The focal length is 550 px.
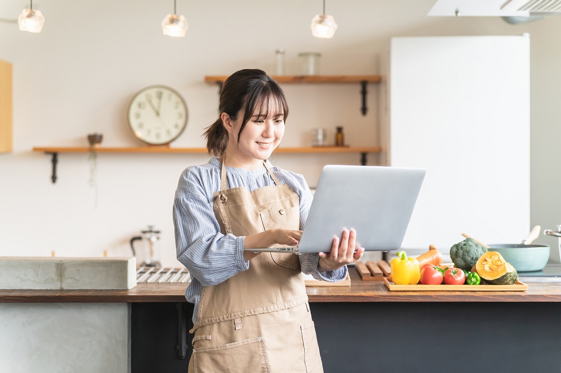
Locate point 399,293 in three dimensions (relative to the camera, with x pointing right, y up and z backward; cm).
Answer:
(40, -37, -186)

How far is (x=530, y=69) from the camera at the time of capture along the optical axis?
11.6 feet

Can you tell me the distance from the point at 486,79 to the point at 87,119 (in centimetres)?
265

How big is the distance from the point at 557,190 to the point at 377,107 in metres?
1.25

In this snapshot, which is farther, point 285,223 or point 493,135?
point 493,135

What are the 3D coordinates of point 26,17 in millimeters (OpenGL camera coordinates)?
(-1354, 905, -2916)

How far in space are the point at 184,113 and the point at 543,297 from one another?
264 cm

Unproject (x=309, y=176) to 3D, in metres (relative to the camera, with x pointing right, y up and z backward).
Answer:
(0.21, 0.07, -3.81)

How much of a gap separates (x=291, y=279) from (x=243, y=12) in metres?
2.72

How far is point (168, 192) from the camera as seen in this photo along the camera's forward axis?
385cm

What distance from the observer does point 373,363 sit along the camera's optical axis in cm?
197

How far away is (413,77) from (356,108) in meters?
0.63

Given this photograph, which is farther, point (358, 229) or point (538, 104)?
point (538, 104)

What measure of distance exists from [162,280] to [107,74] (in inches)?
85.2

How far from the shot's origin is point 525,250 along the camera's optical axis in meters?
2.20

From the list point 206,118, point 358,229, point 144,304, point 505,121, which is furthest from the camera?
point 206,118

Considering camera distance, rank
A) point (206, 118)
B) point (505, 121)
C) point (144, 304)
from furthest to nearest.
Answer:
point (206, 118)
point (505, 121)
point (144, 304)

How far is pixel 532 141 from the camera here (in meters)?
3.56

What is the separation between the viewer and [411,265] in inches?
74.6

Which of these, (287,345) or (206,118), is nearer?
(287,345)

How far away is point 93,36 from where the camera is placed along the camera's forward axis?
3822 mm

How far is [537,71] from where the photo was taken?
3.48 metres

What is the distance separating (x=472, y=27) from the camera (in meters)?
3.70
